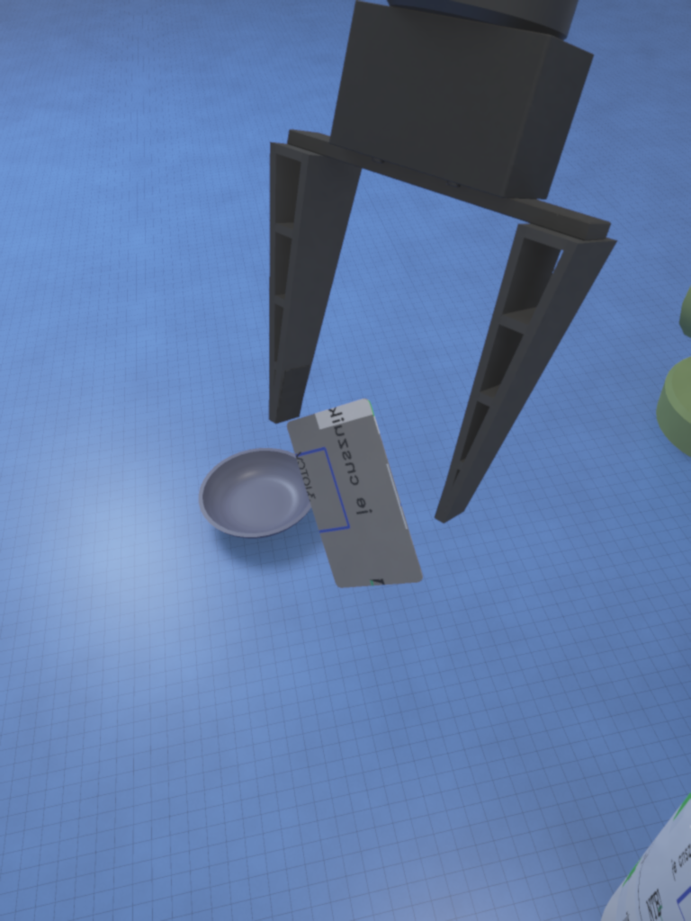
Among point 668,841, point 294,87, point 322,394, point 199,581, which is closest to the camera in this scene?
point 668,841

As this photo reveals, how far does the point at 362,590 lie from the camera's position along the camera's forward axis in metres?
0.470

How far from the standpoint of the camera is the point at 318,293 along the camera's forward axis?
1.073 feet

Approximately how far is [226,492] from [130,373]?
18.5 cm

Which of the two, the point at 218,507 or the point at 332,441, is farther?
the point at 218,507

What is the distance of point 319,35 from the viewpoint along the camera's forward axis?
131.1 cm

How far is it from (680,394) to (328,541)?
322 millimetres

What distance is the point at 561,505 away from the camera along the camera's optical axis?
20.10 inches

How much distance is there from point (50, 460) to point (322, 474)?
31.6cm

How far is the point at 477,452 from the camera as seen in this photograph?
10.91 inches

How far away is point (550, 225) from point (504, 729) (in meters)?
0.279

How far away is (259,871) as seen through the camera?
0.358 metres

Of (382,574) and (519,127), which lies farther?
(382,574)

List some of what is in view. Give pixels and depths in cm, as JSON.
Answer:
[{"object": "card", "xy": [354, 496], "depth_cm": 33.7}]

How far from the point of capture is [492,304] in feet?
2.257

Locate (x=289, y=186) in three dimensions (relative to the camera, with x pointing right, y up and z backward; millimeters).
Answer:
(-24, 115, -306)

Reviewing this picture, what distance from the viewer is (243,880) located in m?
0.356

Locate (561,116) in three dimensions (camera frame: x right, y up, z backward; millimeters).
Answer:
(73, 116, -245)
